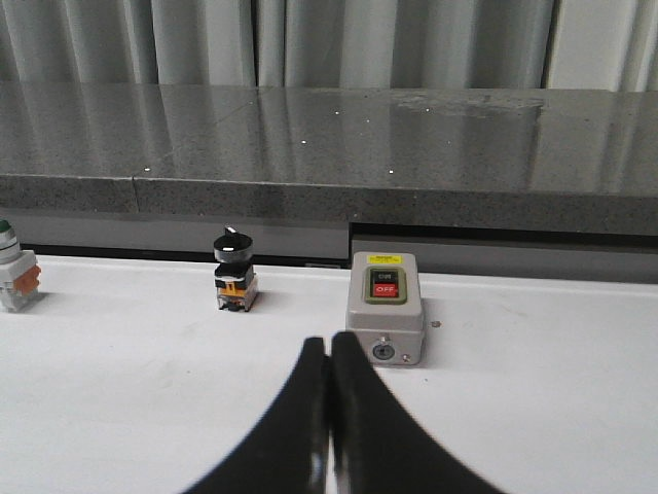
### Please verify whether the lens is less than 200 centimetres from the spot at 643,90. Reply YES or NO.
YES.

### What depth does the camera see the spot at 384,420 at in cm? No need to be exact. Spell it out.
Eight centimetres.

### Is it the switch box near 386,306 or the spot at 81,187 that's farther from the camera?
The spot at 81,187.

